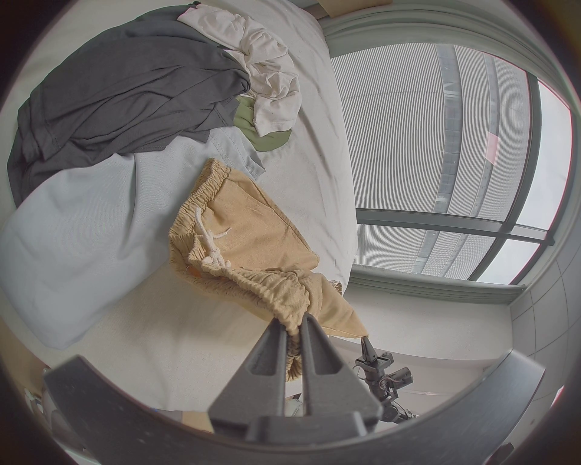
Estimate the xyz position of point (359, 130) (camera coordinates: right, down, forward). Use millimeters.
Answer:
(513, -755, 971)

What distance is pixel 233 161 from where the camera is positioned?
22.6 centimetres

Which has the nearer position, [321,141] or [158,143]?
[158,143]

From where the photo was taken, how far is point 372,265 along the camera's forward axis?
1792 mm

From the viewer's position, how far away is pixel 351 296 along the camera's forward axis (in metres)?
2.009

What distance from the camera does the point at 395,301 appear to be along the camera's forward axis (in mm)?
1733

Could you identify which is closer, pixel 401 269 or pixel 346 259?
pixel 346 259

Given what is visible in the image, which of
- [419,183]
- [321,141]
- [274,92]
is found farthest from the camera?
[419,183]

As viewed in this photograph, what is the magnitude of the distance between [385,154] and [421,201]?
0.548 meters

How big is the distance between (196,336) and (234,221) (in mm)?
212

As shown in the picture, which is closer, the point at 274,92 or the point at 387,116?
the point at 274,92

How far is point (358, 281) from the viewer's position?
1.936m

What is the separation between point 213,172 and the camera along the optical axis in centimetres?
18.8

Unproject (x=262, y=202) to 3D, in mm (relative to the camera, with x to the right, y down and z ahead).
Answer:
(-53, -60, 306)

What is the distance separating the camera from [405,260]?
1511mm

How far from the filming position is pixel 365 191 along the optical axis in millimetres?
1323

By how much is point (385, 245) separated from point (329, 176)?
50.14 inches

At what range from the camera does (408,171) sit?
1014mm

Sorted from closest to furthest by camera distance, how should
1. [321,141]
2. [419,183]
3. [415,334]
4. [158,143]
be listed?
[158,143] < [321,141] < [419,183] < [415,334]

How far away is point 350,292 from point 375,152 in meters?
1.792

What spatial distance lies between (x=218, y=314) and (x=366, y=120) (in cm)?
133.6

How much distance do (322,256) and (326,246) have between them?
0.062 meters

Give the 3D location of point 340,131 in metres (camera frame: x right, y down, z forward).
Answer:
(0.297, -0.586, 0.784)
